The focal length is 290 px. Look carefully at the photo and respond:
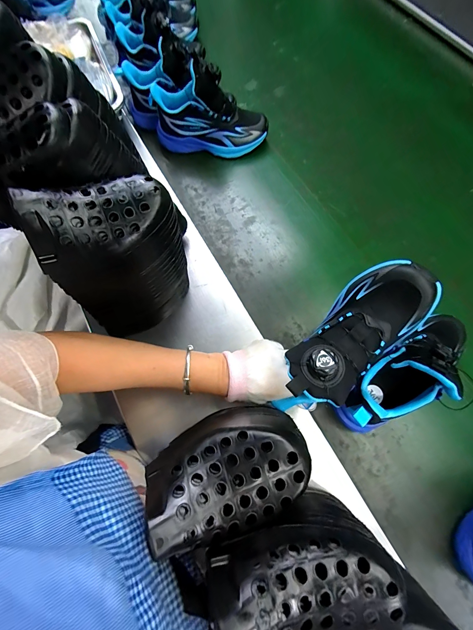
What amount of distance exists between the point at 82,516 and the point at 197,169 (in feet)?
1.982

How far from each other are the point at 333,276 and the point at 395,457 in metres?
0.293

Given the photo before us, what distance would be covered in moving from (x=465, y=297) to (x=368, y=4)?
824mm

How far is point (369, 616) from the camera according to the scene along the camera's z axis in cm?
20.1

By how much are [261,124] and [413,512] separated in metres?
0.703

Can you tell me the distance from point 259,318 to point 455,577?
0.427m

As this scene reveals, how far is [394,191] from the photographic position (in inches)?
21.98

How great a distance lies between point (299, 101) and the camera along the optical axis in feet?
2.178

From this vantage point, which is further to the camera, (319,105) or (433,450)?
(319,105)

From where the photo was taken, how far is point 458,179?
1.851 ft

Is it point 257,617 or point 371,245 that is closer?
point 257,617

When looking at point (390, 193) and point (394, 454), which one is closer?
point (394, 454)

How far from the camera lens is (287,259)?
0.519m

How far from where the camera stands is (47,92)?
32.4cm

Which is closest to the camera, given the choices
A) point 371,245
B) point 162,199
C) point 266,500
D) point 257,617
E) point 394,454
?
point 257,617

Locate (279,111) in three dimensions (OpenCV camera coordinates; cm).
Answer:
(9.7, -46.0, 64.3)

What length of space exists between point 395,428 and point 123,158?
0.517 meters

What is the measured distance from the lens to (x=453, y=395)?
0.317 meters

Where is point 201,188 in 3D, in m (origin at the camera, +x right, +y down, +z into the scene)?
(-0.072, -0.261, 0.586)

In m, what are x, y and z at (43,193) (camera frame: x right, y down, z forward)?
(-0.179, -0.113, 0.264)

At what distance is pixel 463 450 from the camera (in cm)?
40.8

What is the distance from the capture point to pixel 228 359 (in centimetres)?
37.6

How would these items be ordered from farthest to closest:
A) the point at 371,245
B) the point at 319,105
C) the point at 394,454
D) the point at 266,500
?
the point at 319,105
the point at 371,245
the point at 394,454
the point at 266,500
